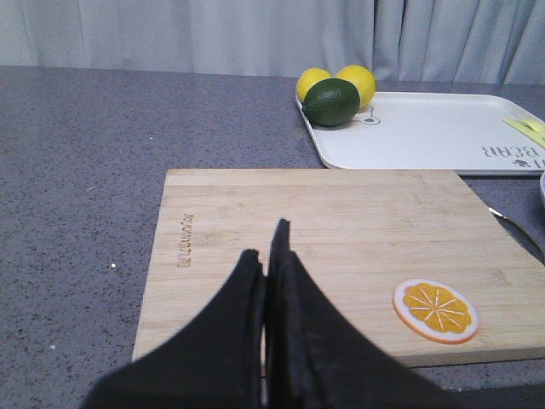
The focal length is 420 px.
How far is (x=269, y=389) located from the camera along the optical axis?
10.0cm

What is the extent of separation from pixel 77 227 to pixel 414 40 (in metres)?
0.68

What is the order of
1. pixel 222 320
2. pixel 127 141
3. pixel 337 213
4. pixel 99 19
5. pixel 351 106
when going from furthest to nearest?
pixel 99 19 > pixel 351 106 > pixel 127 141 > pixel 337 213 > pixel 222 320

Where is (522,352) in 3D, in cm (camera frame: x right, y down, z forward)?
(17.0, 11.3, 28.6)

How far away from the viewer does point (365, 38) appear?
0.77 metres

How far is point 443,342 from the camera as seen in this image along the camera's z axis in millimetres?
282

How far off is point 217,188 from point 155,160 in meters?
0.12

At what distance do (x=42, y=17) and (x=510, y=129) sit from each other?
0.78 m

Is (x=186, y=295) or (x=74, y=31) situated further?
(x=74, y=31)

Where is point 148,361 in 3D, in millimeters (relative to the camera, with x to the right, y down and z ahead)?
(-19, 27, 64)

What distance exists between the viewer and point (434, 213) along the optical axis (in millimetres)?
413

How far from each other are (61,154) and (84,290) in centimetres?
23.4

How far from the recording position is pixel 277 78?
2.604 ft

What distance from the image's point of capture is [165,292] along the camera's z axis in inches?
11.88

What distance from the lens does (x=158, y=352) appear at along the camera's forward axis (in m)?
0.07

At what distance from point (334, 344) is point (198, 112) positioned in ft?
1.93

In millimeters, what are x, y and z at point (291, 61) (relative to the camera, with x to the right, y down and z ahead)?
(35, -235, 795)

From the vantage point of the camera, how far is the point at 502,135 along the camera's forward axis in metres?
0.63

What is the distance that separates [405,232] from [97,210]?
29.2 cm

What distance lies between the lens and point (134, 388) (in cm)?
5.6

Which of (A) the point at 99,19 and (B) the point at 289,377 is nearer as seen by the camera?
(B) the point at 289,377

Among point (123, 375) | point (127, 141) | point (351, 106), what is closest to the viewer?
point (123, 375)

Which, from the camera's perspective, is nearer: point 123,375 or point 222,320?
point 123,375
